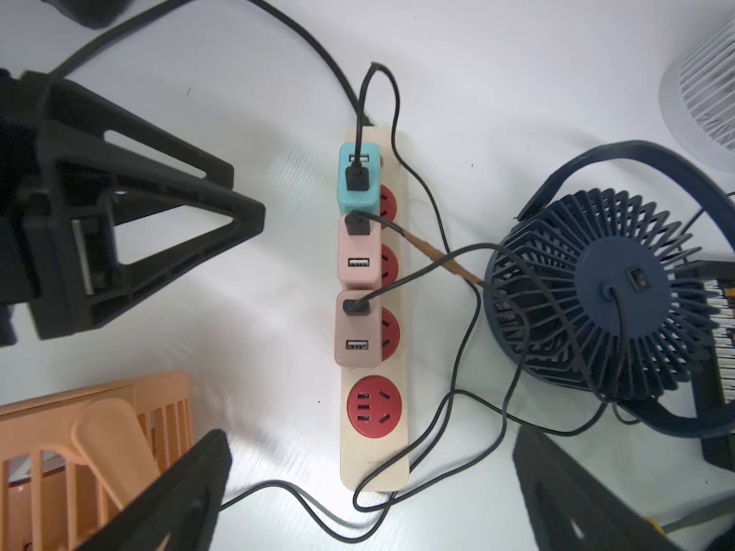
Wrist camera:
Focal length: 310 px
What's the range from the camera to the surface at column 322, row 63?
Roughly 0.306 m.

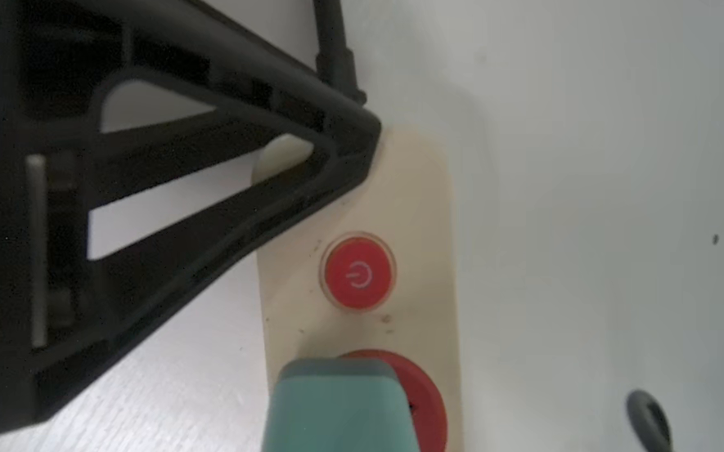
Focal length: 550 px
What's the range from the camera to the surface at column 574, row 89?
Roughly 0.158 m.

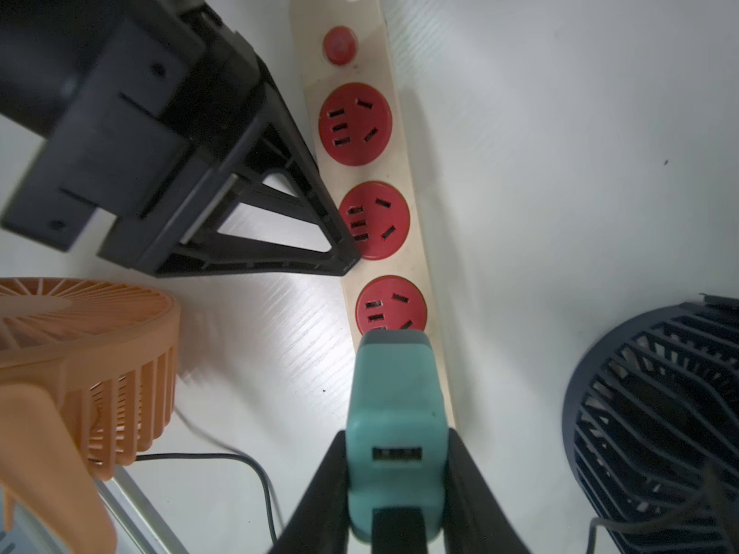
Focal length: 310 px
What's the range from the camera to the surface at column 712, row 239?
Roughly 0.151 m.

